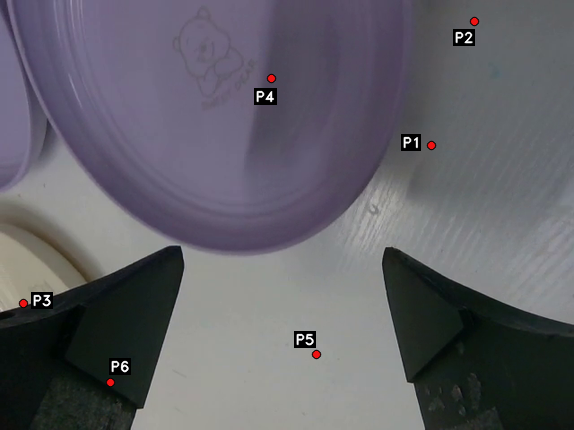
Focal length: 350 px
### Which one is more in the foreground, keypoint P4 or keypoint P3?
Keypoint P4

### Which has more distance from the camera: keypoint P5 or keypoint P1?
Keypoint P5

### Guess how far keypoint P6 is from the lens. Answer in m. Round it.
Approximately 0.09 meters

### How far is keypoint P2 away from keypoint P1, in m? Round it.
Approximately 0.05 meters

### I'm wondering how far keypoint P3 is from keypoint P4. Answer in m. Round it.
Approximately 0.40 meters

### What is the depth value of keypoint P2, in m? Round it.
Approximately 0.13 meters

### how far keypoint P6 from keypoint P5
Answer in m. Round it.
Approximately 0.17 meters

